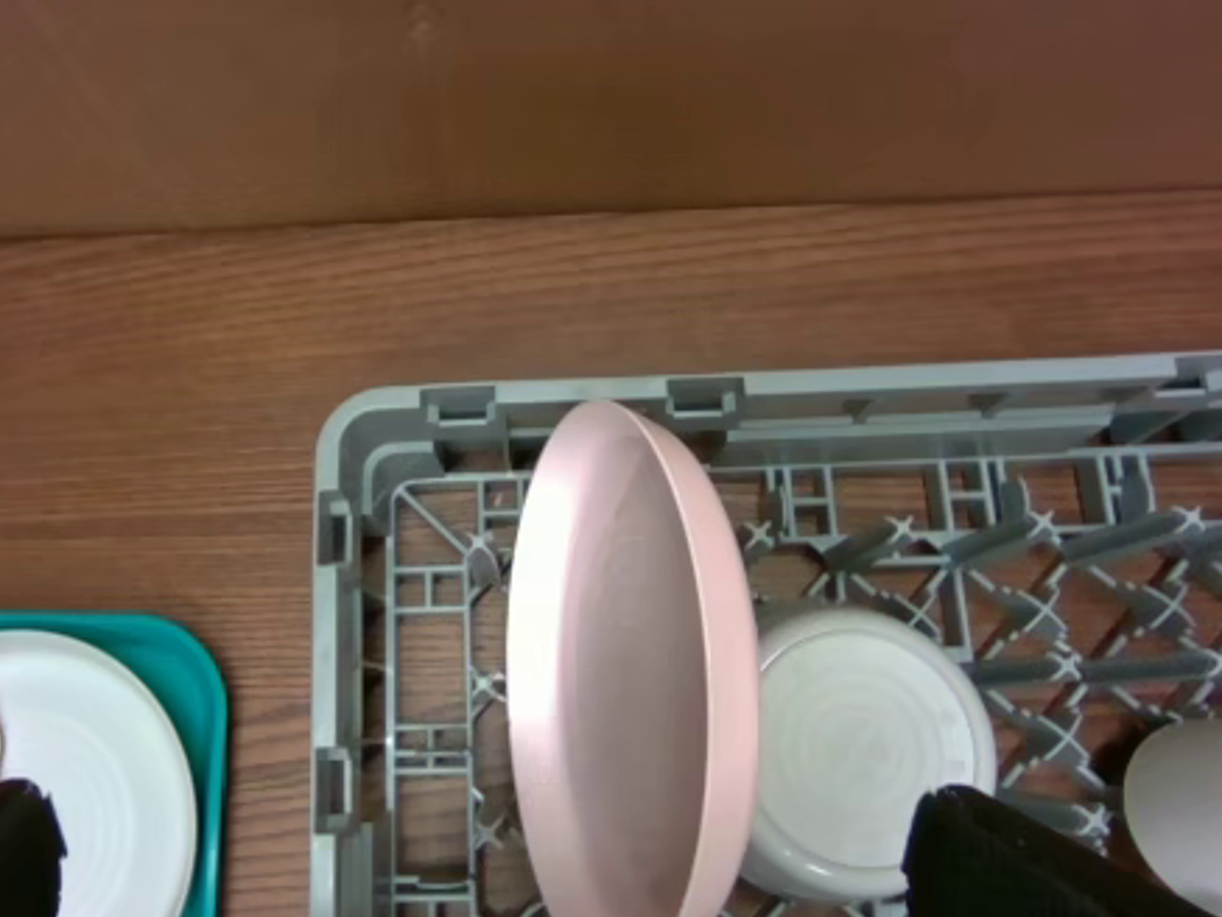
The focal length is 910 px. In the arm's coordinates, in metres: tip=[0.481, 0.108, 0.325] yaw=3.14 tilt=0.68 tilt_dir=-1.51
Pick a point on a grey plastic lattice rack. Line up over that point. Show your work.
Grey plastic lattice rack: pixel (1100, 515)
Spot straight below the gripper: (519, 763)
Gap right in the picture ≈ 0.264 m
Gap up in the picture ≈ 0.106 m
Picture right, in the arm's axes = (cos(yaw), sin(yaw)) = (cos(3.14), sin(3.14)) = (-1.000, 0.002)
Picture up, in the arm's axes = (-sin(yaw), cos(yaw)) = (-0.002, -1.000)
Move = gap right · picture right + gap up · picture up = 0.264 · (-1.000, 0.002) + 0.106 · (-0.002, -1.000) = (-0.264, -0.105) m
New position = tip + move = (0.481, 0.108) + (-0.264, -0.105) = (0.217, 0.003) m
Length of the move = √((-0.264)² + (-0.105)²) = 0.284 m
Lined up before moving (within 0.02 m)? 0.284 ≥ 0.02, so no
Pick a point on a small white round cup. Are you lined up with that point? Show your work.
Small white round cup: pixel (876, 728)
Spot straight below the gripper: (519, 763)
Gap right in the picture ≈ 0.123 m
Gap up in the picture ≈ 0.012 m
Picture right, in the arm's axes = (cos(yaw), sin(yaw)) = (cos(3.14), sin(3.14)) = (-1.000, 0.002)
Picture up, in the arm's axes = (-sin(yaw), cos(yaw)) = (-0.002, -1.000)
Move = gap right · picture right + gap up · picture up = 0.123 · (-1.000, 0.002) + 0.012 · (-0.002, -1.000) = (-0.123, -0.012) m
New position = tip + move = (0.481, 0.108) + (-0.123, -0.012) = (0.358, 0.096) m
Length of the move = √((-0.123)² + (-0.012)²) = 0.124 m
Lined up (within 0.02 m)? 0.124 ≥ 0.02, so no
